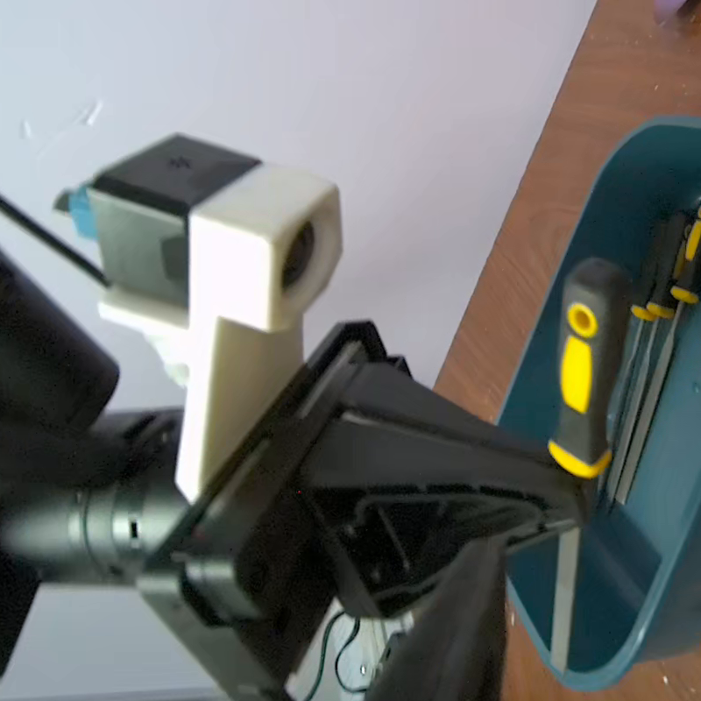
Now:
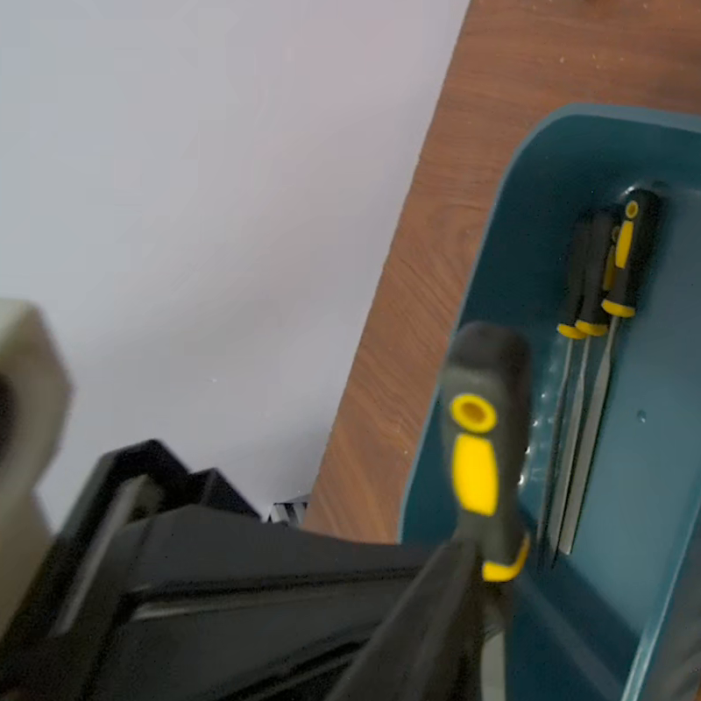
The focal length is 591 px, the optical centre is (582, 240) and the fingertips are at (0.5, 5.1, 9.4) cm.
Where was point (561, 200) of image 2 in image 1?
[644, 200]
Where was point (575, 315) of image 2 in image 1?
[647, 297]
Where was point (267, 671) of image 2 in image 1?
[411, 481]
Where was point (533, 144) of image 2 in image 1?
[624, 148]
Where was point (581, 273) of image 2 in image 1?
[655, 263]
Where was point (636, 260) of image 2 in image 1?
out of view
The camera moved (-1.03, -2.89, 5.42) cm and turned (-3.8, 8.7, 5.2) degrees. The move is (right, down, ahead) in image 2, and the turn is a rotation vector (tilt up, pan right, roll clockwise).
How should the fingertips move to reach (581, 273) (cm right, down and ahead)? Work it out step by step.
In image 1: (655, 263)
Lens distortion: small
Corrected for the turn = (655, 263) rotated by (3.8, -8.7, -5.2) degrees = (565, 221)
Shift in y = 221 − 273 = -52 px
Pixels from centre = 221 − 240 = -19 px
Depth = (focal length × move down − pixels from centre × move ahead) / shift = (591 × (-2.89) − (-19) × 5.42) / (-52) = (-1707.99 − (-102.98)) / (-52) = -1605.01 / (-52) = 30.9 cm
Right of the camera = (x − centre x) × depth / focal length = (581 − 582) × 30.9 / 591 = -0.1 cm
Down from the camera = (y − centre y) × depth / focal length = (273 − 240) × 30.9 / 591 = 1.7 cm
From the fingertips = (right, down, depth) − fingertips = (-0.1, 1.7, 30.9) − (0.5, 5.1, 9.4) = (-0.6, -3.4, 21.5) cm
Between the fingers? no
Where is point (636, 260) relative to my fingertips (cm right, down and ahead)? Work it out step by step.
In image 1: out of view, so can't triangulate
Estimated depth ≈ 30.2 cm
Right of the camera = (x − centre x) × depth / focal length = (636 − 582) × 30.2 / 591 = 2.8 cm
Down from the camera = (y − centre y) × depth / focal length = (260 − 240) × 30.2 / 591 = 1.0 cm
From the fingertips = (right, down, depth) − fingertips = (2.8, 1.0, 30.2) − (0.5, 5.1, 9.4) = (2.3, -4.1, 20.8) cm
Between the fingers? no
